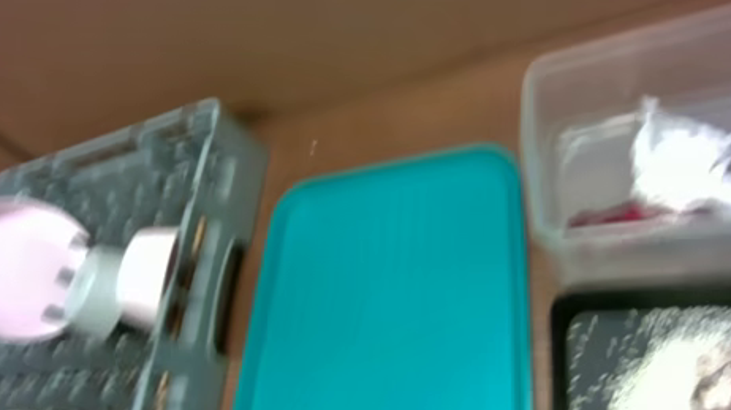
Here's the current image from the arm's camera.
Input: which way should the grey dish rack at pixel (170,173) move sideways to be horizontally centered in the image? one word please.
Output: right
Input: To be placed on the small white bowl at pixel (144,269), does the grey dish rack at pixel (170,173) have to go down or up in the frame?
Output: down
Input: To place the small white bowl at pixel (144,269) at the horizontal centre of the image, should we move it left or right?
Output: right
